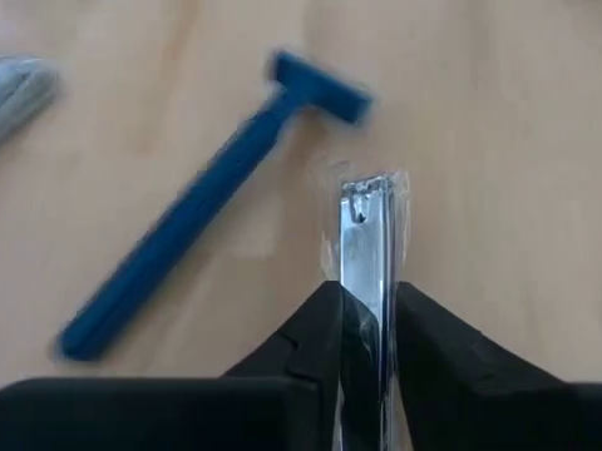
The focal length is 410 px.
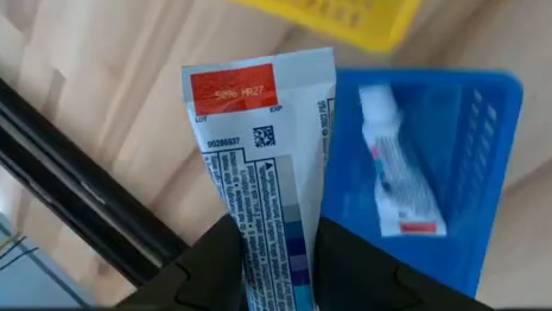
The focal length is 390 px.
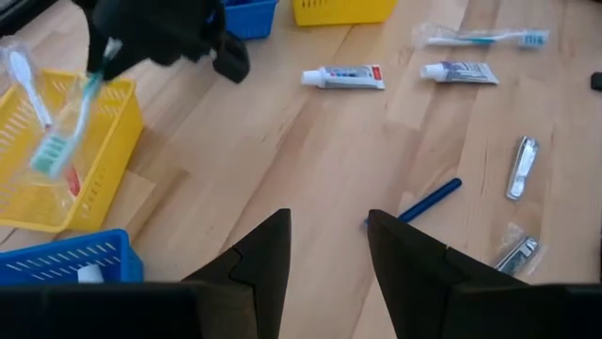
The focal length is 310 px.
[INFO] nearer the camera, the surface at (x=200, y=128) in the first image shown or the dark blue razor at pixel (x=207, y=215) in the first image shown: the dark blue razor at pixel (x=207, y=215) in the first image shown
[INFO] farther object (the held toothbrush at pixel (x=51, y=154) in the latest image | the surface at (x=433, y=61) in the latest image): the surface at (x=433, y=61) in the latest image
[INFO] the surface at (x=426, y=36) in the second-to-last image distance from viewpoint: 0.200 metres
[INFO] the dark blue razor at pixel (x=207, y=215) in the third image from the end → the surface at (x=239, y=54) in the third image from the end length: 0.074 metres
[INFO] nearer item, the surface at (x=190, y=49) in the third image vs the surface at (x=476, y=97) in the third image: the surface at (x=190, y=49) in the third image
